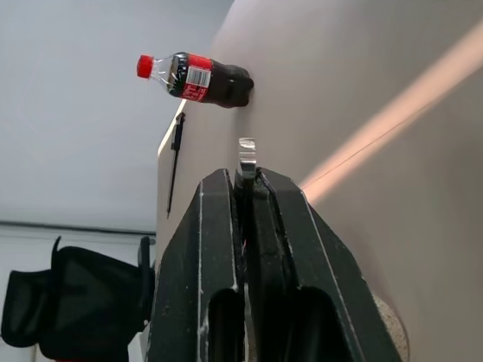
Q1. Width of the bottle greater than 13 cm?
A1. Nope

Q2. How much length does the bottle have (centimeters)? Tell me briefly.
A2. I'd guess 15 cm.

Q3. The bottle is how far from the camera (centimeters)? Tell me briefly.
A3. Looks like 41 cm.

